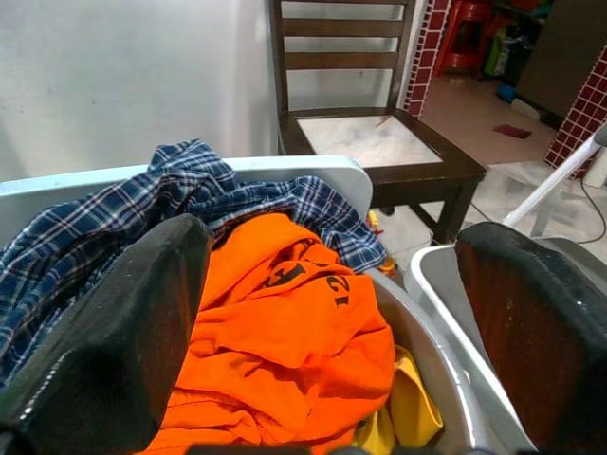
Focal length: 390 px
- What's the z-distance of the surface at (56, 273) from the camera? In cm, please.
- 23.0 centimetres
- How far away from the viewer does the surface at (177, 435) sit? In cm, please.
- 17.7 centimetres
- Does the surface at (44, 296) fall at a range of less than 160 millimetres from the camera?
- no
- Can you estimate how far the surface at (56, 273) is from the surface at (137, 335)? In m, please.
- 0.209 metres
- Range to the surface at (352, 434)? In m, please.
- 0.260 metres
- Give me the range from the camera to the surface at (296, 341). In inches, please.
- 9.2 inches
